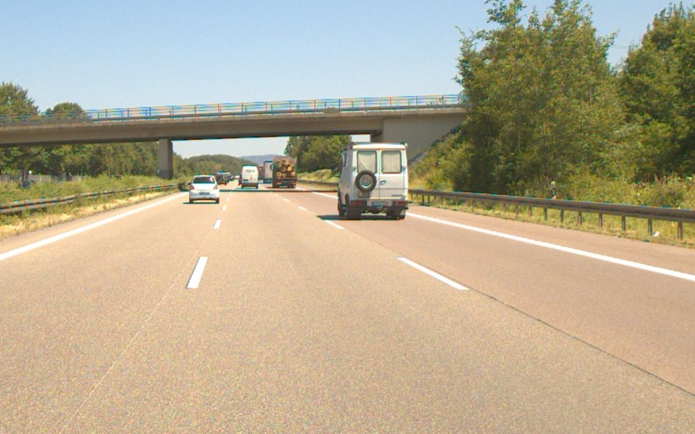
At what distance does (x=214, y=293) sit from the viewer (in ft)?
47.9

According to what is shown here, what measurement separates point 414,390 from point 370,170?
3048 cm

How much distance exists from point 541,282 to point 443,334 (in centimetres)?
584

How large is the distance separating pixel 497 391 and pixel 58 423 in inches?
124

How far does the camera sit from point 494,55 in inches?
2272

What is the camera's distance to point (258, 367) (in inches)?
353

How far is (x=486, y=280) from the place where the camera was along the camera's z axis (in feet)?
54.7

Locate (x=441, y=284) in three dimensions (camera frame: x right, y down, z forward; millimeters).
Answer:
(1324, 904, 16157)

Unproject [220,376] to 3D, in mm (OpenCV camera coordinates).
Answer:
(-979, 1174, 8606)

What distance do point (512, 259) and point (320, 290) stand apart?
6.46m

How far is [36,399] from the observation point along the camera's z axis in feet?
25.0

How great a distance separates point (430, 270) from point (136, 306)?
642 centimetres

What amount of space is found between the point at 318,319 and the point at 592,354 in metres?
3.24

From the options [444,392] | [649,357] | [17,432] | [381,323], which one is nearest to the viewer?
[17,432]

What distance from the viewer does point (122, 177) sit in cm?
7338

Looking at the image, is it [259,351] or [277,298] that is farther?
[277,298]

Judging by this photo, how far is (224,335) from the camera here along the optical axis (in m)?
10.6

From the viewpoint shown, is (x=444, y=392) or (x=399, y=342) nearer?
(x=444, y=392)

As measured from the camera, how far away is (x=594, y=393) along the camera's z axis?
8076mm

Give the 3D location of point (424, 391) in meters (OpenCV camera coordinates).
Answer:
(0.54, 1.18, 8.11)

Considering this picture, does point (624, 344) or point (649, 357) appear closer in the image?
point (649, 357)

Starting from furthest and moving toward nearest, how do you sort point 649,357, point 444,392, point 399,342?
1. point 399,342
2. point 649,357
3. point 444,392

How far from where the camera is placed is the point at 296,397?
7821mm
